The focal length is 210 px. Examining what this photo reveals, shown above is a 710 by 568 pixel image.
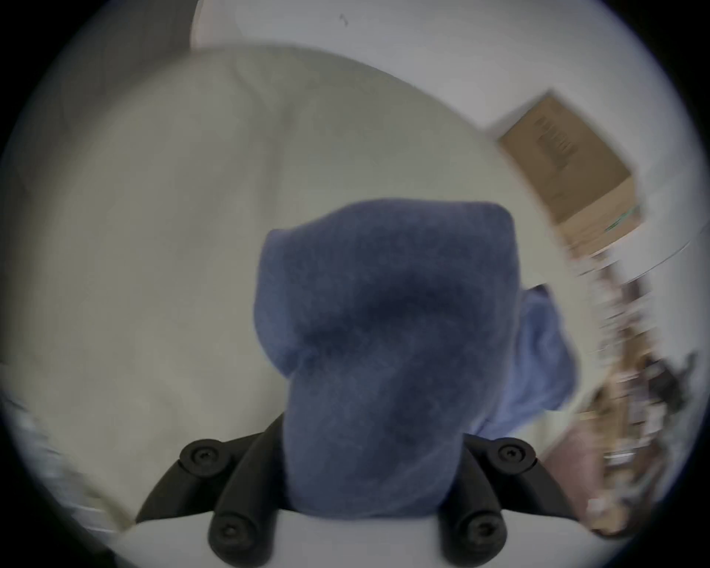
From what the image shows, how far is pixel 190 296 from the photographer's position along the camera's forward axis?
0.422ft

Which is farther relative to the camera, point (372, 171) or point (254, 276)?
point (372, 171)

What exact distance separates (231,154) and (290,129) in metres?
0.087

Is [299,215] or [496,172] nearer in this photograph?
[299,215]

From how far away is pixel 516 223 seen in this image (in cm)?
34.9

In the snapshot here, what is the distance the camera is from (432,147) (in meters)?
0.330

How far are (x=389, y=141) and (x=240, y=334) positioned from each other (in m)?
0.330

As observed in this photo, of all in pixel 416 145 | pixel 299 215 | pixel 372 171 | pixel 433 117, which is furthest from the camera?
pixel 433 117

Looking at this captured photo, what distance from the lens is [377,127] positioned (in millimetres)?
288

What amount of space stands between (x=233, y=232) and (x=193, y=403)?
0.458 feet

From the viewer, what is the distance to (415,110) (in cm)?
40.9

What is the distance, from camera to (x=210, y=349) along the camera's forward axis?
0.124 m

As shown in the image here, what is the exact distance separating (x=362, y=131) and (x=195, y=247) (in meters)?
0.280

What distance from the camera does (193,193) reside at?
150 millimetres

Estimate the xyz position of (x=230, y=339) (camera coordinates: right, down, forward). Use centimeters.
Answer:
(-8.9, 3.9, 13.1)

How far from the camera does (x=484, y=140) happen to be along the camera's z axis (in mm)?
586

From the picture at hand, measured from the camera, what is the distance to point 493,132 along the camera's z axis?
29.14 inches

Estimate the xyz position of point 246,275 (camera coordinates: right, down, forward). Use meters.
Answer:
(-0.084, -0.007, 0.148)

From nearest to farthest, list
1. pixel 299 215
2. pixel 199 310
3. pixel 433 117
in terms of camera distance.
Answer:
pixel 199 310 < pixel 299 215 < pixel 433 117

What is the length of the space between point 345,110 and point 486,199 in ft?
0.999

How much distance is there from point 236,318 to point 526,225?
0.570 m

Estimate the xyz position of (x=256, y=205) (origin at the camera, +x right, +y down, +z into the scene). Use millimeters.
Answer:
(-90, -72, 168)

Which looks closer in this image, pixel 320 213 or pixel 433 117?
pixel 320 213
